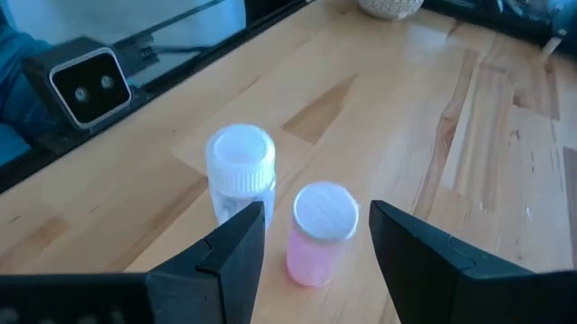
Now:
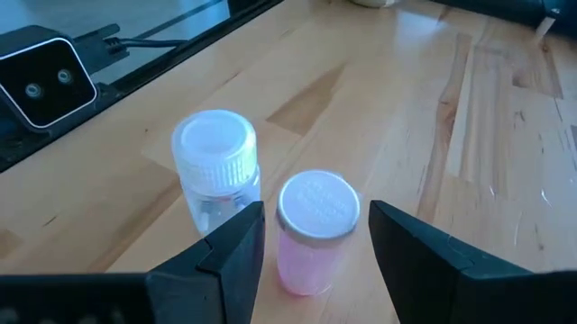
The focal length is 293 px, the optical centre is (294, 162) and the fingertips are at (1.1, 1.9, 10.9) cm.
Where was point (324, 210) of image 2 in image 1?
[329, 216]
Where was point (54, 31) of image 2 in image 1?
[100, 43]
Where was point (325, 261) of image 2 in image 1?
[327, 258]
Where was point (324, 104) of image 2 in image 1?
[333, 116]
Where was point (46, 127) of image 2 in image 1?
[88, 125]
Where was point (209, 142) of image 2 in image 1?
[236, 154]
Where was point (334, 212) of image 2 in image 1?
[337, 219]
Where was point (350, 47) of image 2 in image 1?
[361, 59]
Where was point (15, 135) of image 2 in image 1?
[59, 130]
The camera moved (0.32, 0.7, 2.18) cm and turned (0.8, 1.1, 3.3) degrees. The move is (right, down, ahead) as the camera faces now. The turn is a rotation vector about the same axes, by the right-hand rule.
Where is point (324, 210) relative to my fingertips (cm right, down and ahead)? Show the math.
Match in image 1: (329, 216)
Lens distortion: small
With the camera's turn undone = (329, 216) rotated by (-0.8, -1.1, -3.3) degrees = (327, 218)
Parallax in y = 218 - 210 = 8 px, too small to triangulate
Depth by eye ~ 9.2 cm
Right of the camera = (x - centre x) * depth / focal length = (324 - 294) * 9.2 / 293 = 0.9 cm
Down from the camera = (y - centre y) * depth / focal length = (210 - 162) * 9.2 / 293 = 1.5 cm
Offset = (right, down, depth) - fingertips = (0.9, 1.5, 9.2) - (1.1, 1.9, 10.9) = (-0.2, -0.4, -1.7) cm
Is that point where the fingertips would close? yes
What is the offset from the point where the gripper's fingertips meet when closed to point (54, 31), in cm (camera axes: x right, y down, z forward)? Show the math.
Match in image 1: (100, 43)
Lens distortion: small
With the camera's turn undone = (100, 43) rotated by (-0.8, -1.1, -3.3) degrees = (86, 58)
Parallax in x = 86 - 54 = 32 px
Pixels from centre = 86 - 294 = -208 px
Depth = (focal length * move right - pixels from centre * move ahead) / parallax = (293 * 0.32 - (-208) * 2.18) / 32 = (93.76 - (-453.44)) / 32 = 547.2 / 32 = 17.1 cm
Right of the camera ~ -14.3 cm
Down from the camera ~ -7.8 cm
Offset = (right, down, depth) - fingertips = (-14.3, -7.8, 17.1) - (1.1, 1.9, 10.9) = (-15.4, -9.7, 6.2) cm
Is that point where the fingertips would close? no
